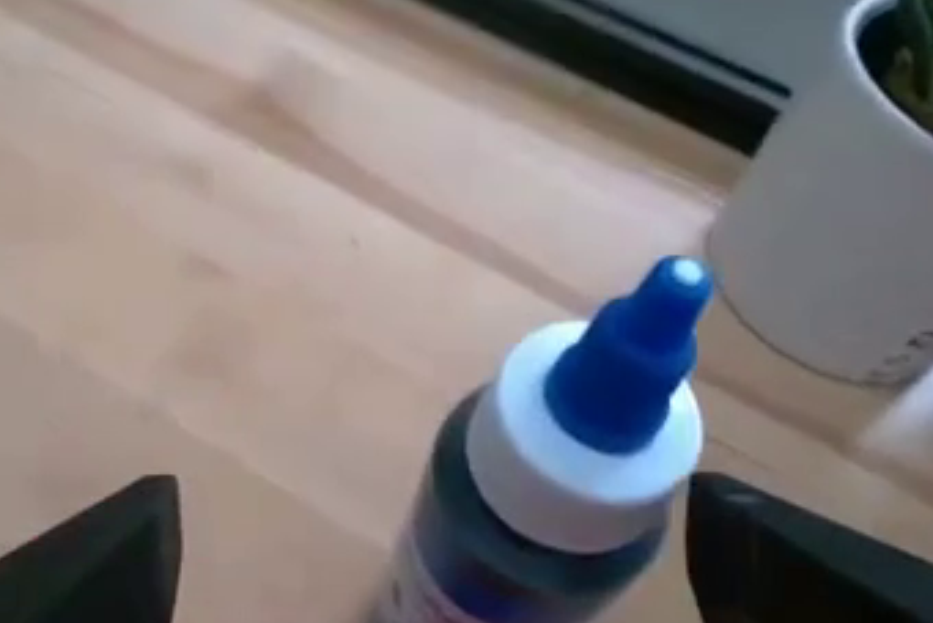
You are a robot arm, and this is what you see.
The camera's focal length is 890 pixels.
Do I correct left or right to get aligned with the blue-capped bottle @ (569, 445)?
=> right
